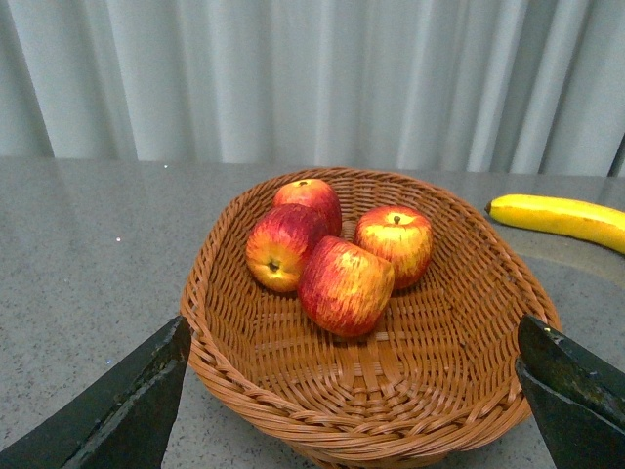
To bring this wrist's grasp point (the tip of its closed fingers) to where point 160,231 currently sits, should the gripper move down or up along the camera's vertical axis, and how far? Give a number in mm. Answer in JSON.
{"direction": "up", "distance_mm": 32}

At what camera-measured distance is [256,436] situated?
9.18 inches

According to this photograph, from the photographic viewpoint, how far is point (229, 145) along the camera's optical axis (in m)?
0.661

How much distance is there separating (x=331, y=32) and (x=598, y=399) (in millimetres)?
593

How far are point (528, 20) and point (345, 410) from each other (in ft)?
2.008

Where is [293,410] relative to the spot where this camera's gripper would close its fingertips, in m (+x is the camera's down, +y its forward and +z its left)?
(0.055, 0.072, 0.017)

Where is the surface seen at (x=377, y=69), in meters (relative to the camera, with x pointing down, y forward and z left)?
(-0.272, 0.620, -0.104)

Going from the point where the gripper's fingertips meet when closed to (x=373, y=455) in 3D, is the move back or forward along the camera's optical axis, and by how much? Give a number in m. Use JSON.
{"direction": "forward", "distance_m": 0.056}

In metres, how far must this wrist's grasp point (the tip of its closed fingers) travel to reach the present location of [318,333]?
0.200

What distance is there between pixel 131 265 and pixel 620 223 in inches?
20.62

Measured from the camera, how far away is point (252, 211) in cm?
38.2

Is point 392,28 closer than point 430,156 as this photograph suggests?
Yes

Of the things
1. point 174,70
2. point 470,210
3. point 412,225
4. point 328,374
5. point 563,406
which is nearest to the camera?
point 563,406

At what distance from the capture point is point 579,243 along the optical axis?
44.9cm

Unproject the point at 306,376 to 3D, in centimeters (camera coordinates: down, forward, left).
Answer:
(9.0, 25.7, 0.4)

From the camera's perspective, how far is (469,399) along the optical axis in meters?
0.241

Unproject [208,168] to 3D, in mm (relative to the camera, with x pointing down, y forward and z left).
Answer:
(-120, 653, 174)

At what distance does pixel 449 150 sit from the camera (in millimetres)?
673

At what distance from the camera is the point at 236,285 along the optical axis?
1.007 feet

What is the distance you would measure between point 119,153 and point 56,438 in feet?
2.523

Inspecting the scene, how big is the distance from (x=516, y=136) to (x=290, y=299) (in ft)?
1.749

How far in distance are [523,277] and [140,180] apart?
0.543m

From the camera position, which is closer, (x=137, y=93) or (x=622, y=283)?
(x=622, y=283)

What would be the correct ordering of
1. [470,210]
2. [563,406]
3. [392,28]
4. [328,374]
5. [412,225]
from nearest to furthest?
[563,406]
[328,374]
[412,225]
[470,210]
[392,28]

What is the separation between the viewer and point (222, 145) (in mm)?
662

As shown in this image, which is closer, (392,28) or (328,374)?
(328,374)

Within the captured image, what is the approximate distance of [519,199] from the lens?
470 mm
